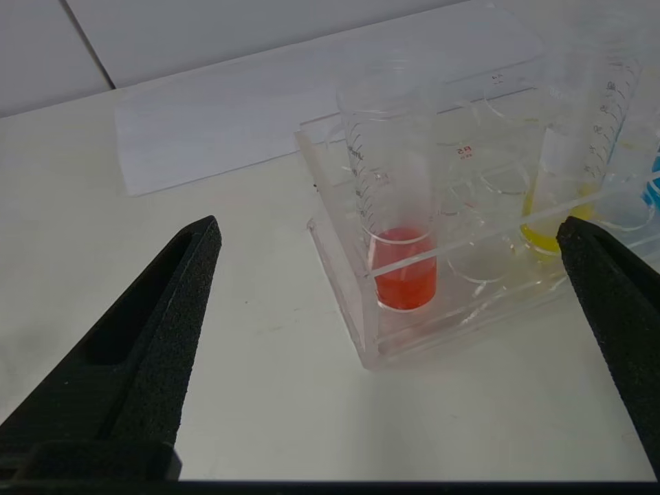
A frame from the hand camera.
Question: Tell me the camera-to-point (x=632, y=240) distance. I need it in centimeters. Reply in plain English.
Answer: The depth of point (x=632, y=240) is 22.5 cm.

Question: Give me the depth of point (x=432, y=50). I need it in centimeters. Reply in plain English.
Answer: Measured from the camera, point (x=432, y=50) is 32.3 cm away.

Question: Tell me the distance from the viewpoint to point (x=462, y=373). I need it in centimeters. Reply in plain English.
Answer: Relative to the camera, point (x=462, y=373) sits at a depth of 19.7 cm.

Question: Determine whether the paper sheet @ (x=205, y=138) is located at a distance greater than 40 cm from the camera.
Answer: No.

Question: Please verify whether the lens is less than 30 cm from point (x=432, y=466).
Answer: Yes.

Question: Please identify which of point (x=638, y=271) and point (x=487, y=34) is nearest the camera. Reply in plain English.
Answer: In the depth comparison of point (x=638, y=271) and point (x=487, y=34), the closer one is point (x=638, y=271).

